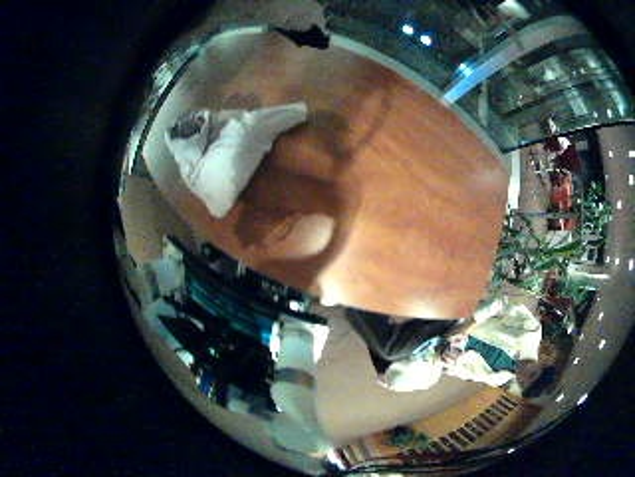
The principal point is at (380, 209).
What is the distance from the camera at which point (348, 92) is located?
0.972 feet

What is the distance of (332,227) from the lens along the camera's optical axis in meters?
0.283

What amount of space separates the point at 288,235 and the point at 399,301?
0.951ft

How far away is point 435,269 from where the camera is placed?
0.359 m

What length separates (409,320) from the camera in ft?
2.109

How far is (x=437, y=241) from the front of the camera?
1.188ft

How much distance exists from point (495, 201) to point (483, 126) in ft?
2.392

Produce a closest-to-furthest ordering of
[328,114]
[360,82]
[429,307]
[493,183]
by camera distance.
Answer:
[328,114], [360,82], [429,307], [493,183]

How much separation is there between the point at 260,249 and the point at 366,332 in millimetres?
681

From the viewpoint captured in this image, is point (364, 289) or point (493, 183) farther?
point (493, 183)

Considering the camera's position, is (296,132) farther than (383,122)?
No

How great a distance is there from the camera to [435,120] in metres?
0.376

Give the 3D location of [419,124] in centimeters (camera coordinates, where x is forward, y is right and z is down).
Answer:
(35.6, 10.4, -22.8)

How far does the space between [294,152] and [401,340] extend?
82.5 centimetres

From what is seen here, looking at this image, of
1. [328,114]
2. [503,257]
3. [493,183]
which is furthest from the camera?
[503,257]

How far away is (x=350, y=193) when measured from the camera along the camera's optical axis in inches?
11.65

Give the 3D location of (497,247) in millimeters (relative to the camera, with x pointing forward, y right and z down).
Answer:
(455, 432, 139)

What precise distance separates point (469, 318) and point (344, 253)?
764 millimetres

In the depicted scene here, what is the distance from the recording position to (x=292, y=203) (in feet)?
0.850

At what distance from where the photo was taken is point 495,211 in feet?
1.480

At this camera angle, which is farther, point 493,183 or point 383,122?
point 493,183

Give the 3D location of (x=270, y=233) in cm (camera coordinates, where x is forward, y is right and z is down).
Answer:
(24.4, -21.0, 4.5)

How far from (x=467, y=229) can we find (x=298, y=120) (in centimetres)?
50.5
